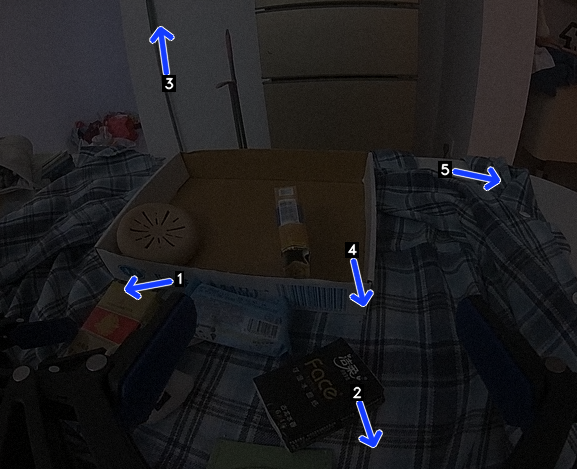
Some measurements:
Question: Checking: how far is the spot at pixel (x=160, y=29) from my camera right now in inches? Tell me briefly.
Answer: The camera is 51.3 inches from the spot at pixel (x=160, y=29).

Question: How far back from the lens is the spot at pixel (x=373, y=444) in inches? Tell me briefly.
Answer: About 5.8 inches.

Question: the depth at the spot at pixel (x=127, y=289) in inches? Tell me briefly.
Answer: It's about 9.0 inches away.

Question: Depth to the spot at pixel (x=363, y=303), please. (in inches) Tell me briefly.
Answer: I'd estimate 8.4 inches.

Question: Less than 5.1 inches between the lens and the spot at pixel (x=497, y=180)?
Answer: No.

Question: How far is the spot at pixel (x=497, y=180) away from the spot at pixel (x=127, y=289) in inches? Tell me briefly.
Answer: It comes to 15.9 inches.

